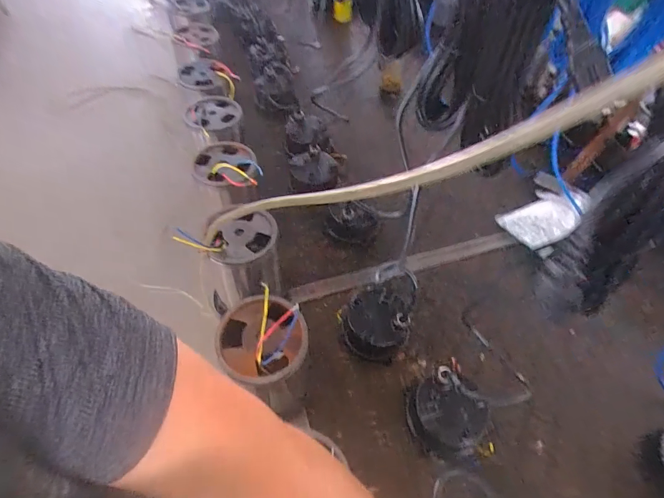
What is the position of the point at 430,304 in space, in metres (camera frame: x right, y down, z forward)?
(0.197, 0.111, 0.752)

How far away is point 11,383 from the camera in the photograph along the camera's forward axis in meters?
0.19

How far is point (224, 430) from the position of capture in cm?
25.8

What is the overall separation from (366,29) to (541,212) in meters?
0.55

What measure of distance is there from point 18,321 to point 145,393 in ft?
0.26

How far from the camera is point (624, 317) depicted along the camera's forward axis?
2.355ft

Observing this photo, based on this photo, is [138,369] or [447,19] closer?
[138,369]

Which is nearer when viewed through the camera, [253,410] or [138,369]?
[138,369]

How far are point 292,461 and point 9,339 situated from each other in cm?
19.3

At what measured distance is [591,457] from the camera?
59.8 cm

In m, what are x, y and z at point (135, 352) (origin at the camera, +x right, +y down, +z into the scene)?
(-0.123, 0.065, 0.235)

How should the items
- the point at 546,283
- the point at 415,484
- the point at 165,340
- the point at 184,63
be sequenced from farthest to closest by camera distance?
the point at 184,63, the point at 546,283, the point at 415,484, the point at 165,340

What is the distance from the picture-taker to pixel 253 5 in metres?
1.15

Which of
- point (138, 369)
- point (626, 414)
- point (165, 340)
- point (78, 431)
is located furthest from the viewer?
point (626, 414)

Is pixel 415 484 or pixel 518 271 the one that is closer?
pixel 415 484

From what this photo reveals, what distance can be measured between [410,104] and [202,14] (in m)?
0.74

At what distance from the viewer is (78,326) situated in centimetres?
21.5

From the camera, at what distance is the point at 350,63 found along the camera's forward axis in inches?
37.30

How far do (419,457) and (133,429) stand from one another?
1.586 feet

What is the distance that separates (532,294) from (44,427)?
77.0 cm

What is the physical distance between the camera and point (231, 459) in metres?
0.26

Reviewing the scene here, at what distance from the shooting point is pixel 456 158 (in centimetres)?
19.2

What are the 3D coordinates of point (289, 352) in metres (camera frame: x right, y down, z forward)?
(-0.055, 0.135, 0.491)
